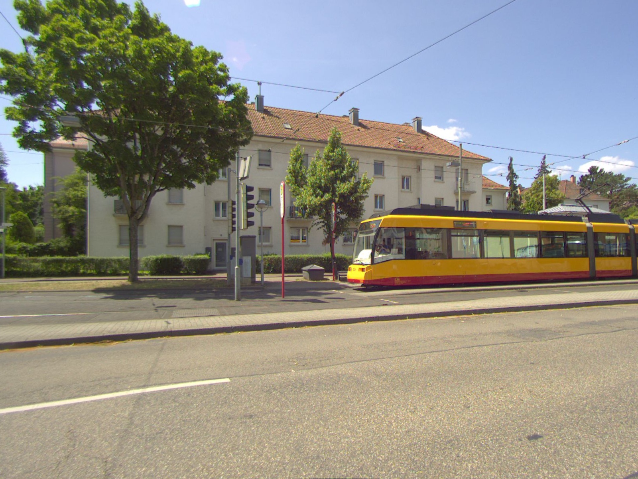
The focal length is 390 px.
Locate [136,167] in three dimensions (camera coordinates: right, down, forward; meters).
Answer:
(-7.47, -2.85, 16.60)

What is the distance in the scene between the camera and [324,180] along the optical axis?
2000 centimetres

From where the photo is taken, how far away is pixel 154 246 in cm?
2811

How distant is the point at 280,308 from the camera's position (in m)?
10.1

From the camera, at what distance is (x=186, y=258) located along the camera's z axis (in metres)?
24.8

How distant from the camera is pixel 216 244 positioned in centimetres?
3041

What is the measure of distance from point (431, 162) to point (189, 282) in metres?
27.0

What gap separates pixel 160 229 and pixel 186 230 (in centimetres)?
170

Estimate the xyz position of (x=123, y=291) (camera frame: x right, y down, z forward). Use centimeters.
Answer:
(-712, 183, 1473)

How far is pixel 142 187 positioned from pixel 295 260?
40.2ft

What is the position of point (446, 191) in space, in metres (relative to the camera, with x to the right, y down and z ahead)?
(12.26, -4.48, 37.18)

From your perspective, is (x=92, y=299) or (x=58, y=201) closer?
(x=92, y=299)

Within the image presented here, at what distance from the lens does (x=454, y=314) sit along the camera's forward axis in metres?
8.50

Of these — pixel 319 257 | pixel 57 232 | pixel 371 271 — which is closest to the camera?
pixel 371 271

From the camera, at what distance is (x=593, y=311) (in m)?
8.78

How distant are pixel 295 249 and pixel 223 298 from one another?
1962cm

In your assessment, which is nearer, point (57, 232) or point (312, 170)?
point (312, 170)

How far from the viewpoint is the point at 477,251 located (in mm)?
16936

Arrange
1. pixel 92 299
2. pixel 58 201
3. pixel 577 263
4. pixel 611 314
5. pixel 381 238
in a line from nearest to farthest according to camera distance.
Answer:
pixel 611 314 → pixel 92 299 → pixel 381 238 → pixel 577 263 → pixel 58 201

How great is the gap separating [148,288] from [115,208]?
13830 mm

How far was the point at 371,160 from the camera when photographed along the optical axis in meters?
34.3

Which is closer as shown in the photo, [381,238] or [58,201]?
[381,238]

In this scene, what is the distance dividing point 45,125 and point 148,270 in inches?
392
